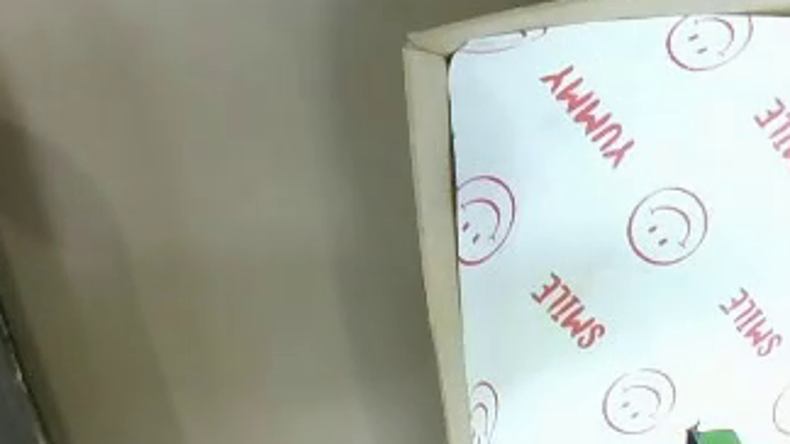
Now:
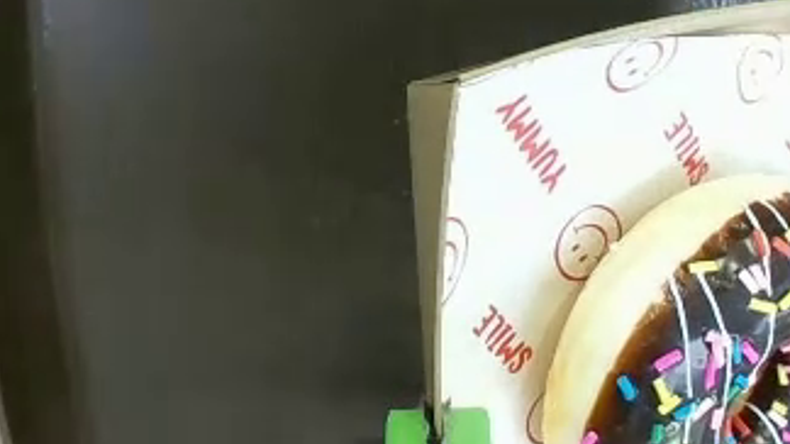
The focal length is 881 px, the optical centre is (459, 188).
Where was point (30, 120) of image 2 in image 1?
out of view
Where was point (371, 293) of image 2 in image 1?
out of view
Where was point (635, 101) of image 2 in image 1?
moved
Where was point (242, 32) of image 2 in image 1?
out of view
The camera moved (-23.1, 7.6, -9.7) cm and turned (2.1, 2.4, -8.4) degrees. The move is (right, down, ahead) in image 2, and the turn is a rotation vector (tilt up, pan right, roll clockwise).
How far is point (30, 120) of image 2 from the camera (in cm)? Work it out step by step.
Same point in image 1: out of view, so can't triangulate
Depth by eye ≈ 25.5 cm
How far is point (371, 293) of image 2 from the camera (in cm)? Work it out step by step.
Same point in image 1: out of view, so can't triangulate
Depth by eye ≈ 28.2 cm
